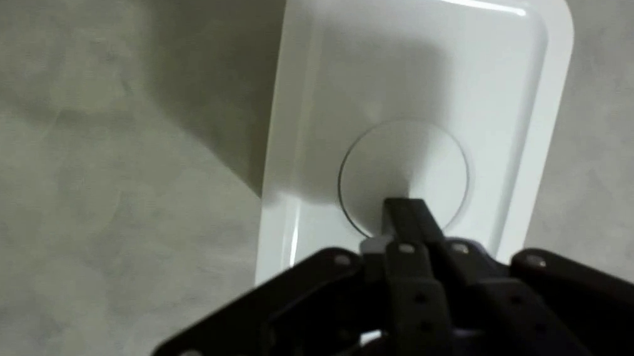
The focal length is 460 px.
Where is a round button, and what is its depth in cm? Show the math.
Location: (404, 162)
Endpoints: (338, 182), (467, 170)
Apparent span = sqrt((467 - 338)^2 + (182 - 170)^2) = 130 px
Actual span: about 4.9 cm
Distance = focal length * actual span / apparent span = 460 * 4.9 / 130 = 17.3 cm
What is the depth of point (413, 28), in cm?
15.6
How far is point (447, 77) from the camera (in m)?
0.162
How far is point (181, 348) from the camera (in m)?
0.088
